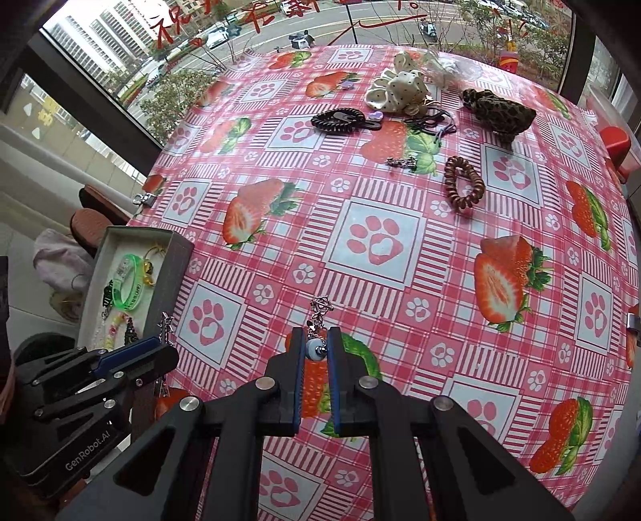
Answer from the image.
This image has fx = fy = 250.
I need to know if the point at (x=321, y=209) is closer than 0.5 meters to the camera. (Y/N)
Y
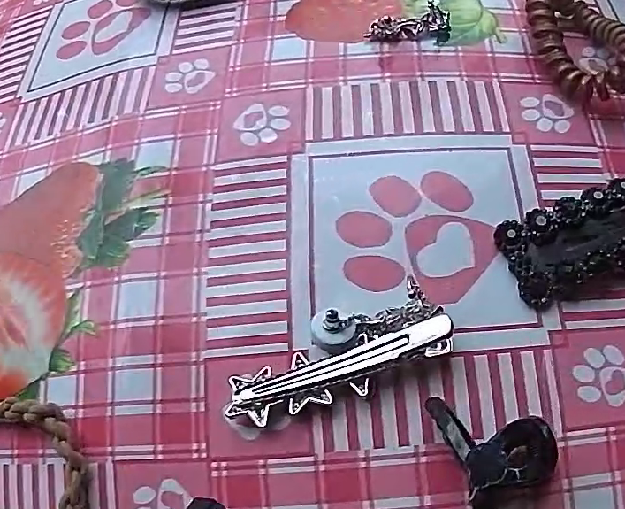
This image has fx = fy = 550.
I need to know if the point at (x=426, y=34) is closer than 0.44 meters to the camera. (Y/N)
Y
